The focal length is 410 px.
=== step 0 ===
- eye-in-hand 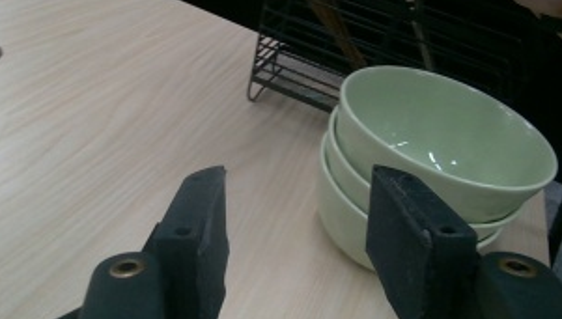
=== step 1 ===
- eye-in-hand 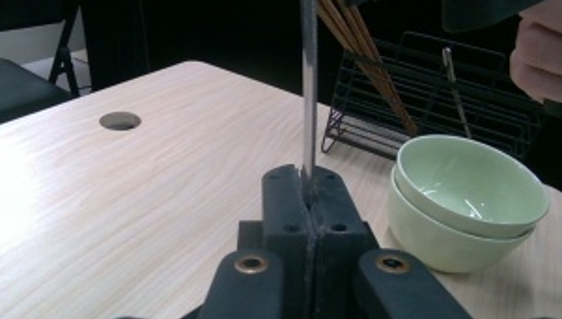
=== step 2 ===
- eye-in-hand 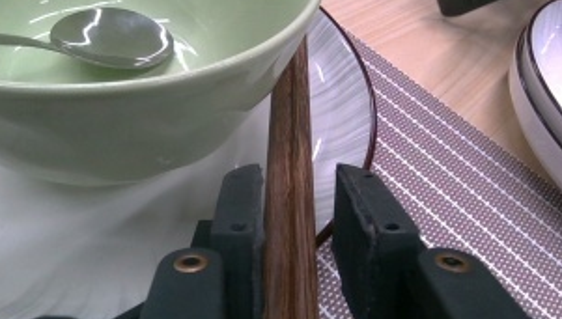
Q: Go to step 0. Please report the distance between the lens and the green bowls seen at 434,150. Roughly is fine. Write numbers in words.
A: Twelve inches
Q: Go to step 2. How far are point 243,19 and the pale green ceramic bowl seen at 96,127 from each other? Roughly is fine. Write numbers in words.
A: Three inches
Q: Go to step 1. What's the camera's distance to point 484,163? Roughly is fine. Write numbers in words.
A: Fifteen inches
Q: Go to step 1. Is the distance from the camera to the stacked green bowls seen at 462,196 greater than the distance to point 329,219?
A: Yes
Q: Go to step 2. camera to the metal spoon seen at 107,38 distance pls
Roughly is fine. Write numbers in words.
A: Six inches
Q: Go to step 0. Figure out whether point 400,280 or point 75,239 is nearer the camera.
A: Point 400,280
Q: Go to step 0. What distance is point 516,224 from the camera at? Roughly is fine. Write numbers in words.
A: Fourteen inches
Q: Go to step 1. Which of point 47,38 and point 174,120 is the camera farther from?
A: Point 47,38
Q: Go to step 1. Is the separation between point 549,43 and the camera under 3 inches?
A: No
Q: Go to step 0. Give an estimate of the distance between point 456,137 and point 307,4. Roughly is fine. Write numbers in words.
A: Six inches
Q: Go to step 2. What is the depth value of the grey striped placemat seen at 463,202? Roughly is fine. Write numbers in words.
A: Seven inches
